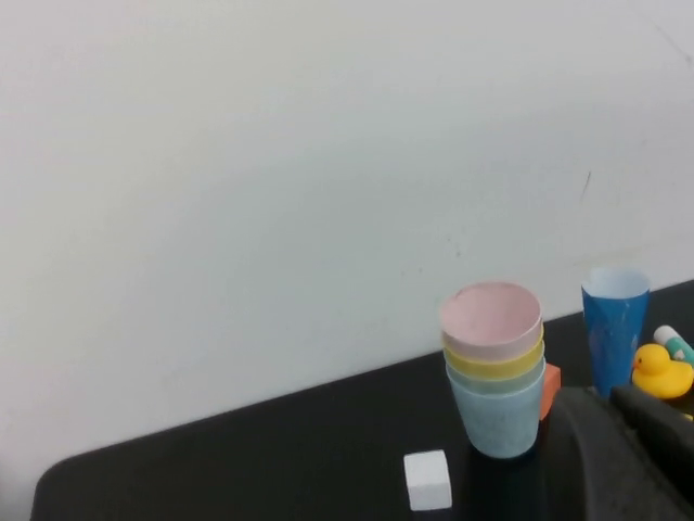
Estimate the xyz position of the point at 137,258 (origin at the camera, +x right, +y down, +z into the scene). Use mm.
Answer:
(-188, -7, 589)

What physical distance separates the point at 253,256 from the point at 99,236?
0.136 metres

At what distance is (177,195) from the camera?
1.889 ft

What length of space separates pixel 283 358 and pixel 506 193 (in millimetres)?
287

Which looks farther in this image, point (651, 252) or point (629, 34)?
point (651, 252)

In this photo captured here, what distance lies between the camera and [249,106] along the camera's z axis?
56.2 cm

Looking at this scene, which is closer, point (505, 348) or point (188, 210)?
point (505, 348)

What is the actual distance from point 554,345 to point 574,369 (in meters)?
0.048

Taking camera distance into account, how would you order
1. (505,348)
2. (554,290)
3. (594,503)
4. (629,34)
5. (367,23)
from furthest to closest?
(554,290) → (629,34) → (367,23) → (505,348) → (594,503)

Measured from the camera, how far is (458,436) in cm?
60.2

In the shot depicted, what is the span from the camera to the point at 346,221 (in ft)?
2.092

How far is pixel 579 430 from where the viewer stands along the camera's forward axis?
9.6 centimetres

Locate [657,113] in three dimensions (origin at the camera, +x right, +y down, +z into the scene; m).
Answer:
(0.323, -0.161, 0.697)

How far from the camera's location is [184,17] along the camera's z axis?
20.38 inches

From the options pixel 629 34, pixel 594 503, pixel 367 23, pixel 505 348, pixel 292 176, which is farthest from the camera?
pixel 629 34

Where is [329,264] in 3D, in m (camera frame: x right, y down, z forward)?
(-0.020, -0.003, 0.652)

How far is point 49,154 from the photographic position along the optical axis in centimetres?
52.9

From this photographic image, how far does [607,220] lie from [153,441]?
1.759ft

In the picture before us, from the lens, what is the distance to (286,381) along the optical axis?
69.6cm

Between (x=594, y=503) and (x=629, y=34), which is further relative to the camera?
(x=629, y=34)

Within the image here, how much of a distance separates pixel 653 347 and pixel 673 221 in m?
0.215

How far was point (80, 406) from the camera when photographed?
2.077 feet

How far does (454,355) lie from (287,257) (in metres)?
0.199
